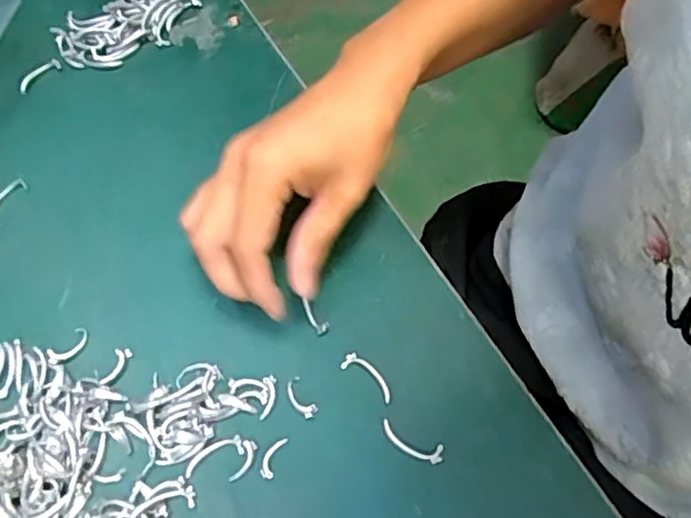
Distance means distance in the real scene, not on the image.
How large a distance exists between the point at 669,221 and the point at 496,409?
4.63 inches

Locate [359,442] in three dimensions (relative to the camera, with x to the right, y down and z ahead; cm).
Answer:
(0.6, 8.6, 29.7)

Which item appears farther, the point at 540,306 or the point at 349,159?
the point at 540,306

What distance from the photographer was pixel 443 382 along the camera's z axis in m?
0.307

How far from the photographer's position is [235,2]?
0.412 meters

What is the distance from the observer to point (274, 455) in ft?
0.969

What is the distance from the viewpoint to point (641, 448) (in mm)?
320

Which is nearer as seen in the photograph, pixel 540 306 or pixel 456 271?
pixel 540 306

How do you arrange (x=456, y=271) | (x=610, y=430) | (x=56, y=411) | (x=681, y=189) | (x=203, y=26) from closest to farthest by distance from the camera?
(x=681, y=189) → (x=56, y=411) → (x=610, y=430) → (x=203, y=26) → (x=456, y=271)

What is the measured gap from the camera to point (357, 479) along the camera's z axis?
0.291m

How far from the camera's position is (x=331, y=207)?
0.288 metres

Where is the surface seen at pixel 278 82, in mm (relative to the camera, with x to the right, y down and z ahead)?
(-41, -109, 389)

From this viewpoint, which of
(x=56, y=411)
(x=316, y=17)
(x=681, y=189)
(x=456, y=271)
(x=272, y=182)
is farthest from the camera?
(x=316, y=17)

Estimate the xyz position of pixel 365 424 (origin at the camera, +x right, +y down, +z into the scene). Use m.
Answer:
(0.010, 0.078, 0.300)

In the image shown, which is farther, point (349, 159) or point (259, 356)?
point (259, 356)

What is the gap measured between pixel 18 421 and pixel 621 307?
0.296 m

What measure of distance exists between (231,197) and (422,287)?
10.9 centimetres

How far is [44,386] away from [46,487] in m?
0.049

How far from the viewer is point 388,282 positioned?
0.325m

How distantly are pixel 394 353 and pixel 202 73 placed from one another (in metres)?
0.215

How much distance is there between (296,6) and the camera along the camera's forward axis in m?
1.431

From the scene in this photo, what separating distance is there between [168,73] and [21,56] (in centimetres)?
9.3

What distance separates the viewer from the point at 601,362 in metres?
0.365
